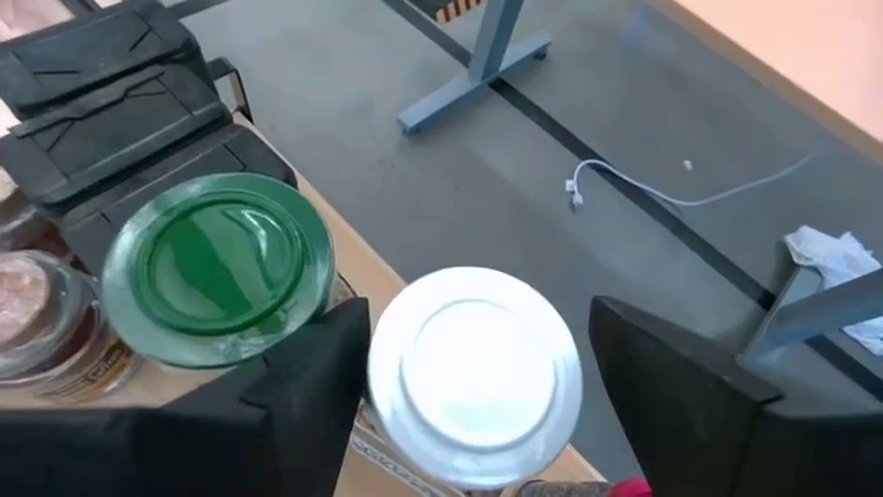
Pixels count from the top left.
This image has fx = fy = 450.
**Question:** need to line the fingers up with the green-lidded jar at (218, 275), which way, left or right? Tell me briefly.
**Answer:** The green-lidded jar at (218, 275) is positioned to the gripper's left.

